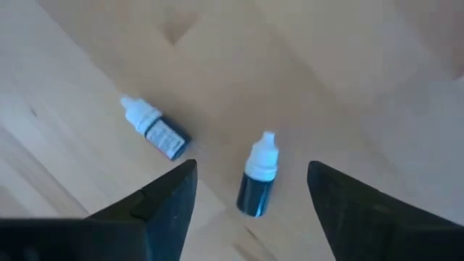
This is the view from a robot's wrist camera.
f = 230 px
What depth does the camera see the bottle at (x=162, y=131) at? A rough figure will do.
Answer: 13 centimeters
Would you say the white cap at (x=262, y=162) is wider than 3 centimeters?
Answer: No
Along whichever side is longest, how long is the bottle at (x=162, y=131)? A rough figure will do.
Answer: 5 centimeters
What length does the white cap at (x=262, y=162) have? A rough figure will do.
Answer: 3 centimeters
